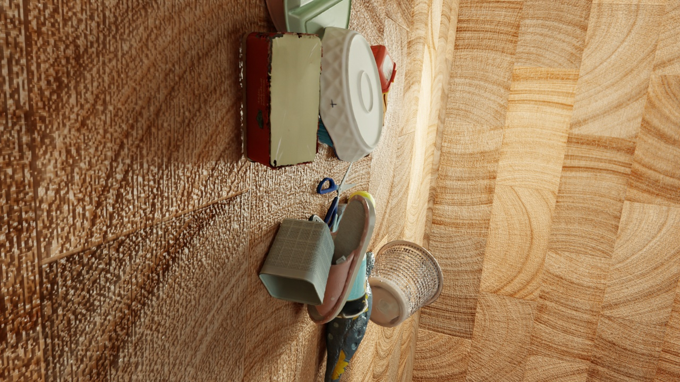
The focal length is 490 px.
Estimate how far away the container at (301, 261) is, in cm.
78.4
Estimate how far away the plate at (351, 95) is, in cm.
73.5
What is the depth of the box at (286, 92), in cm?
62.4
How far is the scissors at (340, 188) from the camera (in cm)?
100.1
